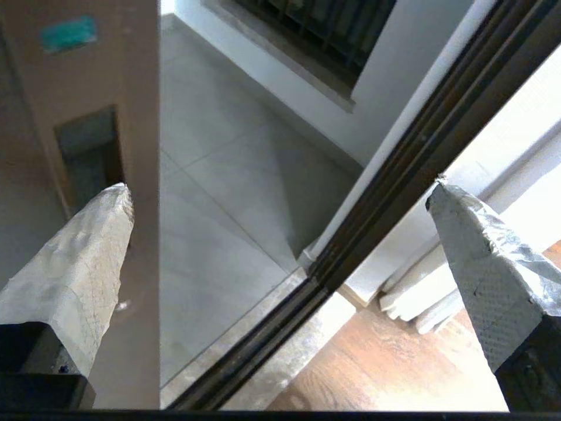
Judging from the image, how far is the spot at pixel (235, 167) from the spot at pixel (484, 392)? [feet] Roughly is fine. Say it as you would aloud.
Four feet
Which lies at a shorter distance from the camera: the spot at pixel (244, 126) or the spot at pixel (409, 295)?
The spot at pixel (409, 295)
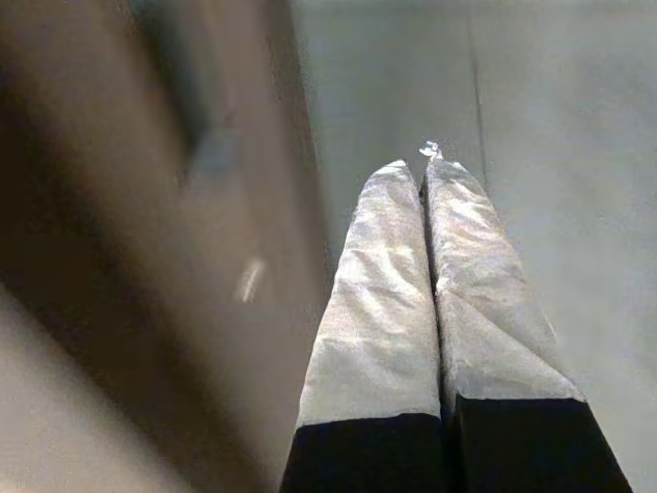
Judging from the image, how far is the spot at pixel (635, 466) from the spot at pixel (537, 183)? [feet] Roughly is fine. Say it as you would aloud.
Two feet
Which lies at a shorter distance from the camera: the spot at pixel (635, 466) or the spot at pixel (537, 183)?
The spot at pixel (635, 466)
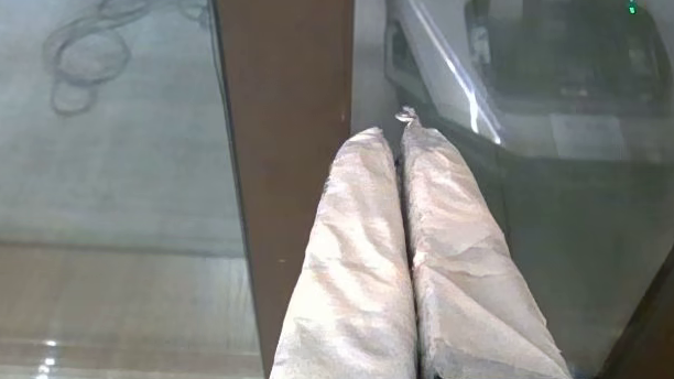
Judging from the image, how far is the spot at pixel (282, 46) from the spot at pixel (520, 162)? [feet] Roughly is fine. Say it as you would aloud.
One foot
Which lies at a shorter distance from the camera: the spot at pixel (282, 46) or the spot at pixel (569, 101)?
The spot at pixel (282, 46)
